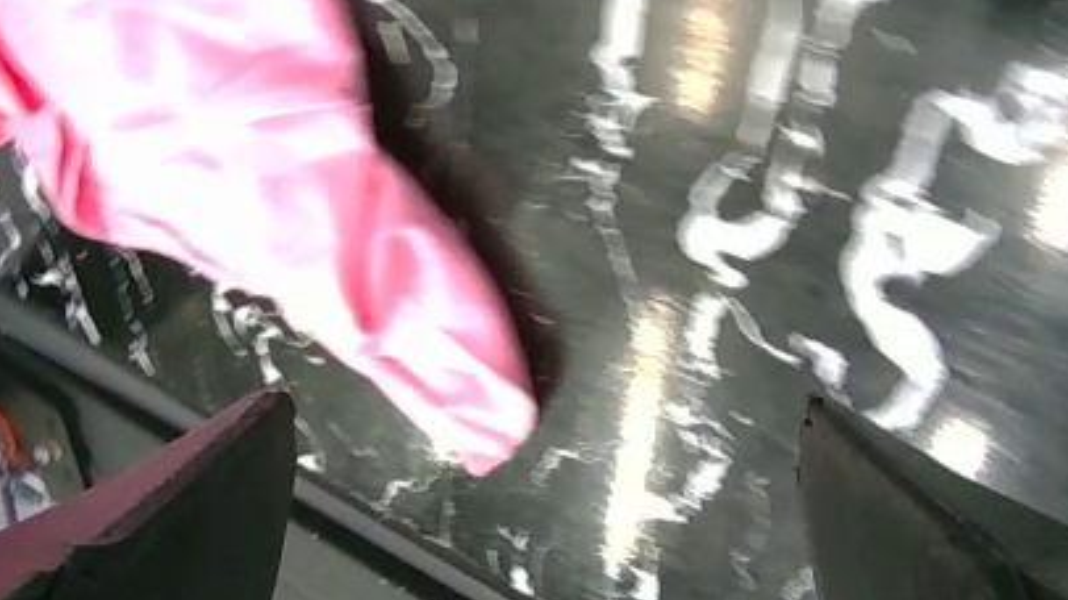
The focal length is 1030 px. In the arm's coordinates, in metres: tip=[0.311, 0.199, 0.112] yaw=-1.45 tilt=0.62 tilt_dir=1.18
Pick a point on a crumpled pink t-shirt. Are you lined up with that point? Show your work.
Crumpled pink t-shirt: pixel (145, 9)
Spot straight below the gripper: (796, 147)
Offset right in the picture ≈ -0.176 m
Offset up in the picture ≈ 0.009 m
Picture right, in the arm's axes = (cos(yaw), sin(yaw)) = (cos(-1.45), sin(-1.45)) = (0.121, -0.993)
Picture up, in the arm's axes = (-sin(yaw), cos(yaw)) = (0.993, 0.121)
Move = offset right · picture right + offset up · picture up = -0.176 · (0.121, -0.993) + 0.009 · (0.993, 0.121) = (-0.012, 0.176) m
Target = tip + move = (0.311, 0.199) + (-0.012, 0.176) = (0.299, 0.375) m
Distance to move = √((-0.012)² + 0.176²) = 0.176 m
Lined up (within 0.02 m)? 0.176 ≥ 0.02, so no
